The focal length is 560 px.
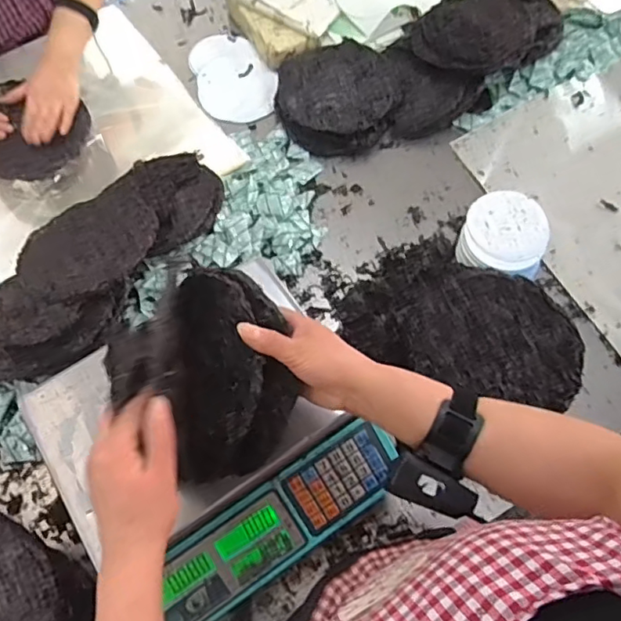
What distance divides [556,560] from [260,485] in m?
0.39

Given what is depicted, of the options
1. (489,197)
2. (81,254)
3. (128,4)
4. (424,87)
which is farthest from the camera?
(128,4)

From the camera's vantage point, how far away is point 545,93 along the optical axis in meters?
0.98

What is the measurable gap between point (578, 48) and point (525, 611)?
41.47 inches

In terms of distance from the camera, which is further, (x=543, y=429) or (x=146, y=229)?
(x=146, y=229)

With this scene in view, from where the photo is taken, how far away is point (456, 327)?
68.9 centimetres

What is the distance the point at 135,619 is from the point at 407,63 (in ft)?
3.12

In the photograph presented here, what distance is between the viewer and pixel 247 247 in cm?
85.4

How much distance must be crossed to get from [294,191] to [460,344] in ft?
1.25

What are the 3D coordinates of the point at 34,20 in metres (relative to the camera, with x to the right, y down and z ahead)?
(-0.529, -0.557, 1.066)

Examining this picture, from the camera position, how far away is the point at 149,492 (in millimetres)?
410

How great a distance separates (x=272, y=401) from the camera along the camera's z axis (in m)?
0.50

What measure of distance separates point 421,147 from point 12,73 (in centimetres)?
76.1

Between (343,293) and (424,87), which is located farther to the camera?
(424,87)

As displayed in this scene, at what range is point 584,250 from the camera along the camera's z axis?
34.26 inches

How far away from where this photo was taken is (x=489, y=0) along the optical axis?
3.293ft

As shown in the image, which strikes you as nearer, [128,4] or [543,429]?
[543,429]

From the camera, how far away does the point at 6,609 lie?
0.52 m

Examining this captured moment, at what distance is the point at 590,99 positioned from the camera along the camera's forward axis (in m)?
0.97

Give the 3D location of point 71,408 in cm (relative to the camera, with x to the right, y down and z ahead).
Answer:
(-26.3, 10.7, 61.8)

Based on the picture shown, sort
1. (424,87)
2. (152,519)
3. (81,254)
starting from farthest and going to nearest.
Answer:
(424,87)
(81,254)
(152,519)

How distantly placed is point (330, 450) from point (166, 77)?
0.79 m

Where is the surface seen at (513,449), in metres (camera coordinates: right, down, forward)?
(0.159, 0.108, 0.439)
